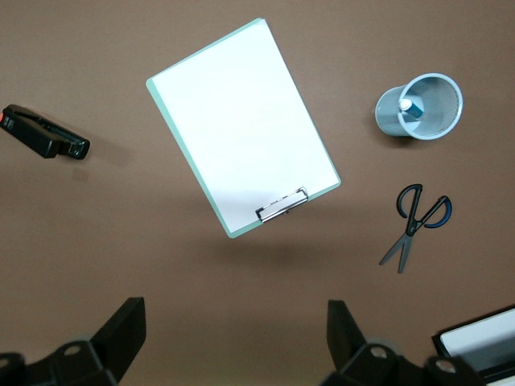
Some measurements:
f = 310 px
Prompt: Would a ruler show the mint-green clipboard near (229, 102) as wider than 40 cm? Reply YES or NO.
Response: NO

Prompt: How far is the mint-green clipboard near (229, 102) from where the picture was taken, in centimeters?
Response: Roughly 52.3 cm

